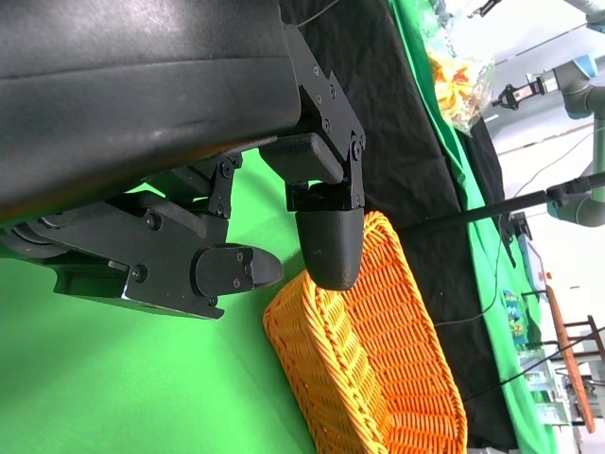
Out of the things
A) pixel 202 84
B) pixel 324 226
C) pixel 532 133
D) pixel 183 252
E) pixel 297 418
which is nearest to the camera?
pixel 202 84

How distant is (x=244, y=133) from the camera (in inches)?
2.90

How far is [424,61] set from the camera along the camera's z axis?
70.5 centimetres

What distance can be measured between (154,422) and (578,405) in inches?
42.46

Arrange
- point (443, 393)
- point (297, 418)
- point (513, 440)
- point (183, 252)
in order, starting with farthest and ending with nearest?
point (513, 440) > point (443, 393) > point (297, 418) > point (183, 252)

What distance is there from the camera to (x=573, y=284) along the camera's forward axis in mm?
1675

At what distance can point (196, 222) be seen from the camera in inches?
4.18

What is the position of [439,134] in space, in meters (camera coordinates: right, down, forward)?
(0.257, -0.183, 0.732)

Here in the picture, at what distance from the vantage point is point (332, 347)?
0.863ft

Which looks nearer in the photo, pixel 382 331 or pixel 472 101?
pixel 382 331

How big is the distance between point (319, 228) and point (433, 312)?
77.4 centimetres

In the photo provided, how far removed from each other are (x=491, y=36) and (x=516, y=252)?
82.3cm

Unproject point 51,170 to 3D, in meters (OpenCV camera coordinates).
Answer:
(-0.035, -0.008, 0.049)

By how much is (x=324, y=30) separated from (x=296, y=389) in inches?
26.13

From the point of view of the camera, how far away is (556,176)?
1.54 meters

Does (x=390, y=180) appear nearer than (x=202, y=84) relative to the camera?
No

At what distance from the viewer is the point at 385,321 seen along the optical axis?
42.7 centimetres

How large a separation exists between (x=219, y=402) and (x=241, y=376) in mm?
28

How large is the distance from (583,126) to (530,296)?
785mm

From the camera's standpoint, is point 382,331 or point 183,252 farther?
point 382,331

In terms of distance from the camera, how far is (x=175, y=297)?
0.09 m

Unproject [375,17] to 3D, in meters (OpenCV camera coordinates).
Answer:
(0.124, -0.388, 0.682)

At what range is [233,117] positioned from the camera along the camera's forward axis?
69mm
